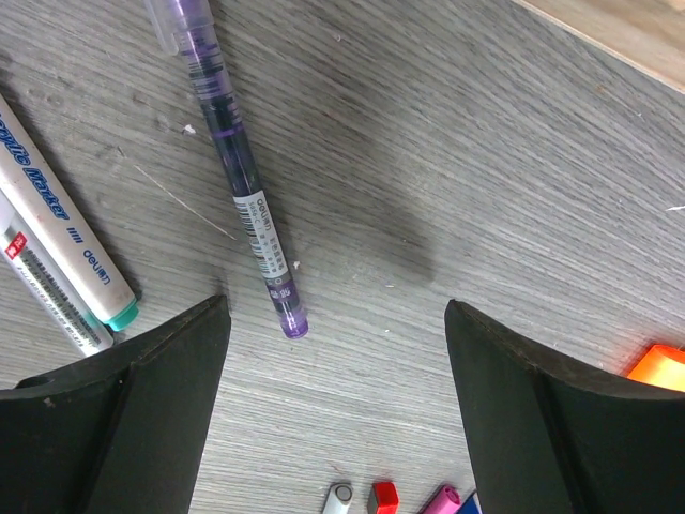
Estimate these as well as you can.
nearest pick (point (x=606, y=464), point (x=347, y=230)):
point (x=606, y=464)
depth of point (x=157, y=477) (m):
0.090
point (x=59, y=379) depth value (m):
0.073
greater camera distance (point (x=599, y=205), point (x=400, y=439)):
point (x=400, y=439)
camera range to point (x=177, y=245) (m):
0.136
